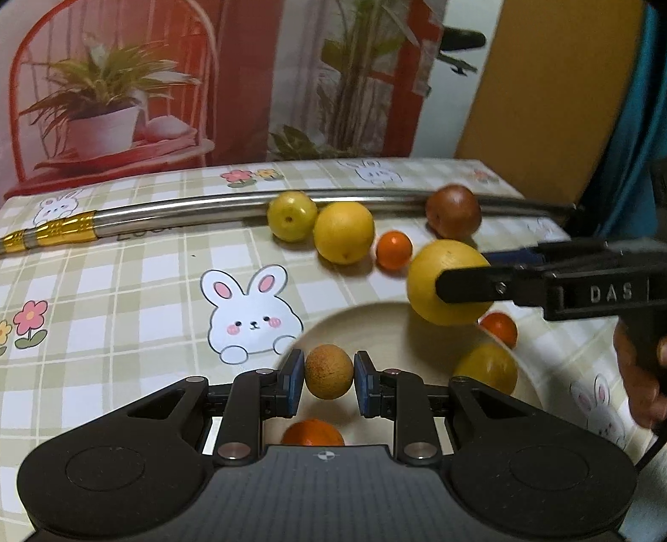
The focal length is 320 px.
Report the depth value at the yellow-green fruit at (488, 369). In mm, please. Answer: 179 millimetres
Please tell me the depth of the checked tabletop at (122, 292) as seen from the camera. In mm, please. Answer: 222 millimetres
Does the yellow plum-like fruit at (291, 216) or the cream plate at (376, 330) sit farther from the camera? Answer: the yellow plum-like fruit
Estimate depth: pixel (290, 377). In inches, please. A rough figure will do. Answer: 4 inches
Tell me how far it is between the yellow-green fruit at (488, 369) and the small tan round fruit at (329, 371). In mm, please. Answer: 111 millimetres
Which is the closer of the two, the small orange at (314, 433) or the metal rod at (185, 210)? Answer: the small orange
